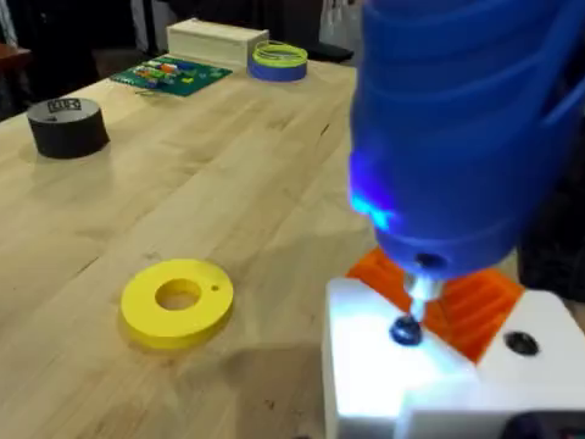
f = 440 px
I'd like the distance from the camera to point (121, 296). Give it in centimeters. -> 38.4 centimeters
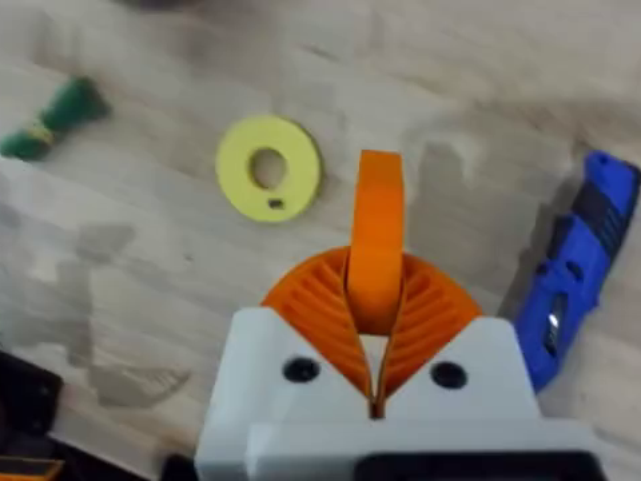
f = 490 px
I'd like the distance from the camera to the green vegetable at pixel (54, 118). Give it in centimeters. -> 44.4 centimeters
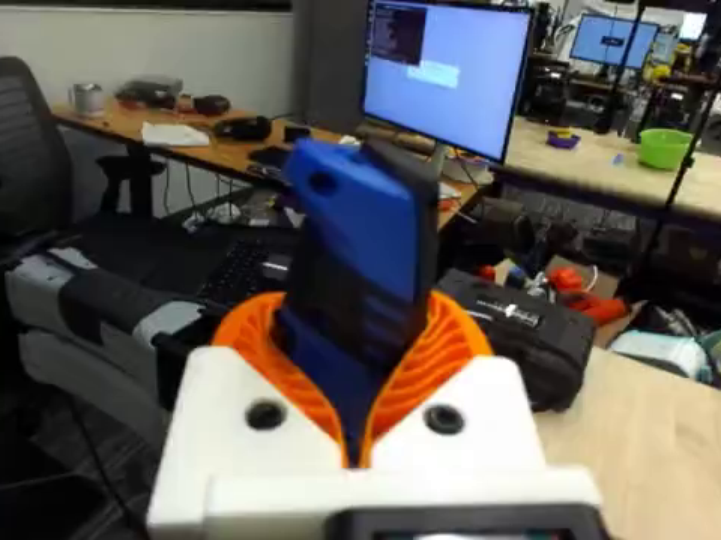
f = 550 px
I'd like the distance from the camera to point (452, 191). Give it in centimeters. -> 169.6 centimeters
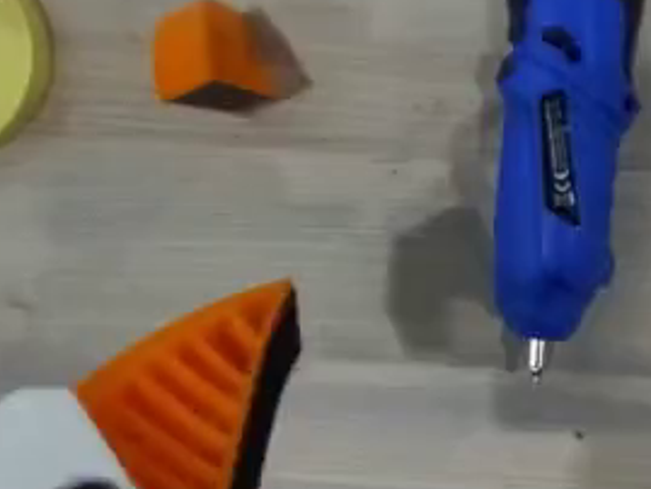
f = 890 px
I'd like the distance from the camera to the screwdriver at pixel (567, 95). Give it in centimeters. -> 32.1 centimeters
